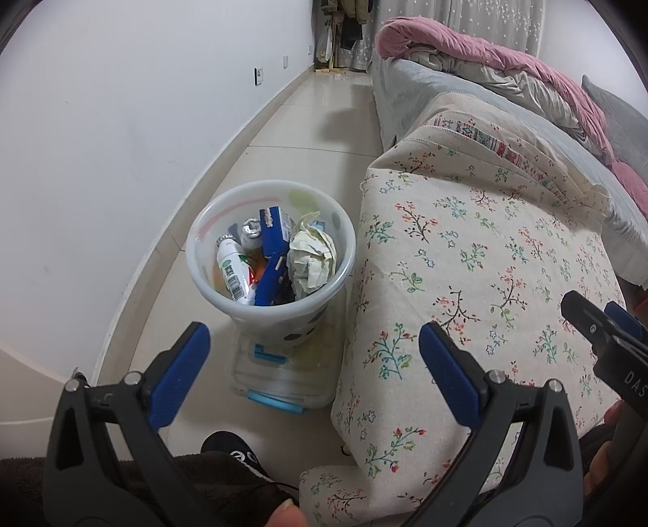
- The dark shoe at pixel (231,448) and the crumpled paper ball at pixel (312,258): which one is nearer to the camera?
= crumpled paper ball
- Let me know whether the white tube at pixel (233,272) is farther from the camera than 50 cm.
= no
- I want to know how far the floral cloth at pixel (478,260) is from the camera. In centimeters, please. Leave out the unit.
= 23.6
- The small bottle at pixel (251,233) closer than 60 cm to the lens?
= yes
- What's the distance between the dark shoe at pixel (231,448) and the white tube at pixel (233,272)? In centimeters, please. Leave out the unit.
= 32.7
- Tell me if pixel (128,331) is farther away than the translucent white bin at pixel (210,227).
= yes
